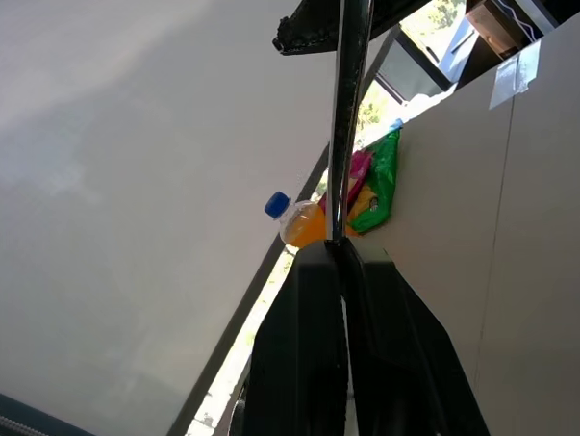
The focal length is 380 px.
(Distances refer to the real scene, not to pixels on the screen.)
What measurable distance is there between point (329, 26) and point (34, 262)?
66.2 centimetres

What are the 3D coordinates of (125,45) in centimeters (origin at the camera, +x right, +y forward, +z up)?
(-31.5, 72.5, 33.0)

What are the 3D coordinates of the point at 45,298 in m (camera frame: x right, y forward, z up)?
(-0.387, 0.602, -0.129)

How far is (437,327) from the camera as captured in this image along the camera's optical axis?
0.216 ft

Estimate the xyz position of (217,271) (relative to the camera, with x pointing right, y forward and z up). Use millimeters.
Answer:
(-142, 752, -107)

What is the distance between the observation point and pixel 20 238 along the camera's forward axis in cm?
59.7

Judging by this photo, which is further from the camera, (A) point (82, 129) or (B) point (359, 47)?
(A) point (82, 129)

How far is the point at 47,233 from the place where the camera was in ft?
2.02

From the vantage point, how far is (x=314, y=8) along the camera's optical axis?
99 mm

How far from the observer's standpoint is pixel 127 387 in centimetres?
63.1

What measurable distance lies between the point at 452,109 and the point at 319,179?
0.40 metres

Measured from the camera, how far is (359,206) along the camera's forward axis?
1.807ft

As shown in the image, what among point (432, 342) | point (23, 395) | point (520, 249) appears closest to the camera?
point (432, 342)

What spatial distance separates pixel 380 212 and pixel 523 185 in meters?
0.19

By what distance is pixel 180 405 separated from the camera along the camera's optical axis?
0.66 metres

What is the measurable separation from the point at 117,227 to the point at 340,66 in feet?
2.19

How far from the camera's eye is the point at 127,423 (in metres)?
0.62

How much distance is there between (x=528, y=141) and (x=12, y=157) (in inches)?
28.46

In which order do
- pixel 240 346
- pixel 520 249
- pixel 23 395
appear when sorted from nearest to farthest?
pixel 520 249 → pixel 23 395 → pixel 240 346

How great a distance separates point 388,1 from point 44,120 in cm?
69.8

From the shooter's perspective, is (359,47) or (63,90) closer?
(359,47)

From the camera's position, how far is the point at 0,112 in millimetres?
607
